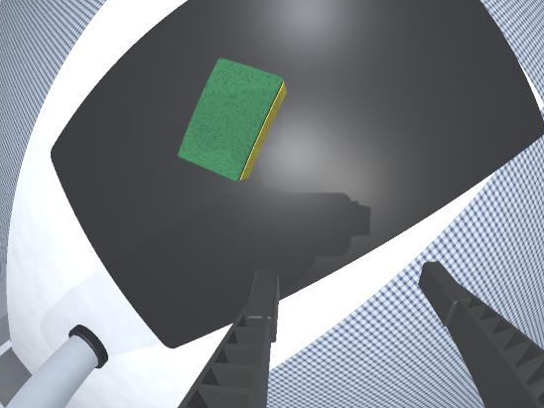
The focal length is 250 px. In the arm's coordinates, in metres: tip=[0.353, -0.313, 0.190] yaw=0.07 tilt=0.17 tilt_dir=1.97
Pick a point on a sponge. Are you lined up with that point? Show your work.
Sponge: pixel (232, 119)
Where the gripper would land: (330, 217)
Offset right in the image ≈ -0.080 m
Offset up in the image ≈ 0.091 m
Image right, in the arm's axes = (cos(yaw), sin(yaw)) = (cos(0.07), sin(0.07)) = (0.998, 0.070)
Image up, in the arm's axes = (-sin(yaw), cos(yaw)) = (-0.070, 0.998)
Move = offset right × image right + offset up × image up = -0.080 × (0.998, 0.070) + 0.091 × (-0.070, 0.998) = (-0.086, 0.085) m
Target = tip + move = (0.353, -0.313) + (-0.086, 0.085) = (0.267, -0.228) m
Distance to move = √((-0.086)² + 0.085²) = 0.121 m
Lined up (within 0.02 m)? 0.121 ≥ 0.02, so no
